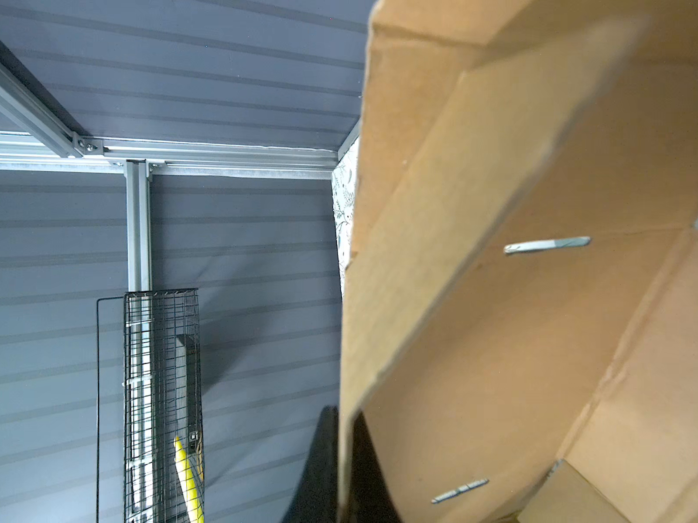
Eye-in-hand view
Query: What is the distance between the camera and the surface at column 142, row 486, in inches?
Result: 18.9 inches
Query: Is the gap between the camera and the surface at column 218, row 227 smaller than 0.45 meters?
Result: no
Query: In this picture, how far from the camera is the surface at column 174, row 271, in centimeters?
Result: 54.2 centimeters
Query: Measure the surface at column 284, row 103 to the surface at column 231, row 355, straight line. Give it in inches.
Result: 17.1 inches
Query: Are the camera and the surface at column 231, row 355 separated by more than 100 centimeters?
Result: no
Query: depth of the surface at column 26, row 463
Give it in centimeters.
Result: 44.9 centimeters
